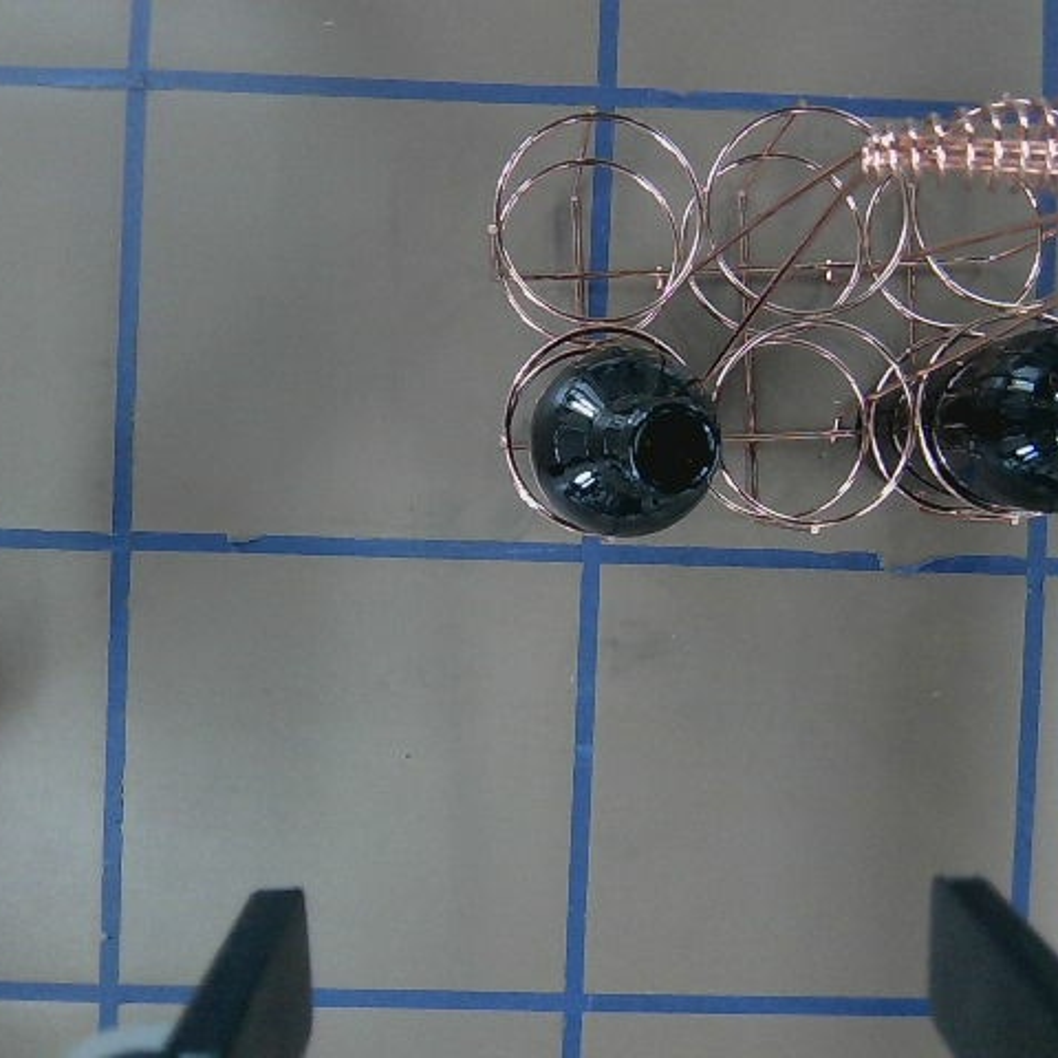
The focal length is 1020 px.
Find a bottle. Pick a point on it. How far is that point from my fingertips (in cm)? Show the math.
Where the fingertips would meet: at (613, 905), depth: about 16.0 cm
Bottle: at (627, 441), depth: about 28.3 cm
Forward = object depth - fingertip depth = 28.3 - 16.0 = 12.3 cm
Right of the fingertips: about 1.2 cm
Down from the fingertips: about -8.2 cm
Straight-line distance = sqrt(forward^2 + right^2 + down^2) = sqrt(12.3^2 + 1.2^2 + (-8.2)^2) = 14.8 cm
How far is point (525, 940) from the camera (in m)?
0.538
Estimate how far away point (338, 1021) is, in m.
0.536
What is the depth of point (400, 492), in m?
0.531
